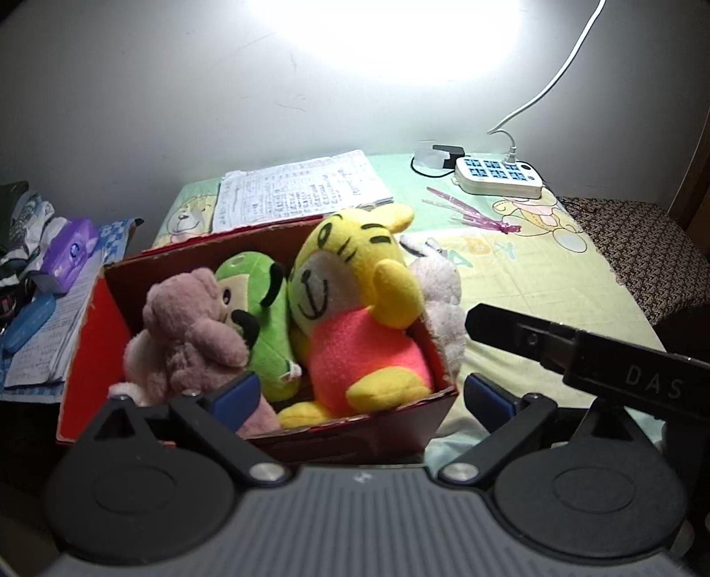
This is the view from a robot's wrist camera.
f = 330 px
The camera is separated from the yellow tiger plush at 355,275 by 22.7 cm.
The z-distance from the camera to the white power strip at 499,177 is 56.3 cm.
Compared with the red cardboard box at 355,435, the green plush at 262,318 is farther from the lens by 5.6 cm.
The pink ribbon wand at 470,213 is at a depth of 53.4 cm.
From the lens, the brownish-pink bear at 186,329 is about 22.1 cm away.
Comparing the pale pink rabbit at 439,294 and point 520,425, the more distant object is the pale pink rabbit at 439,294.
In the comparison between point 88,287 and point 273,277, the closer to the camera is point 273,277.
Point 493,47 has a depth from the camera of 50.3 cm.
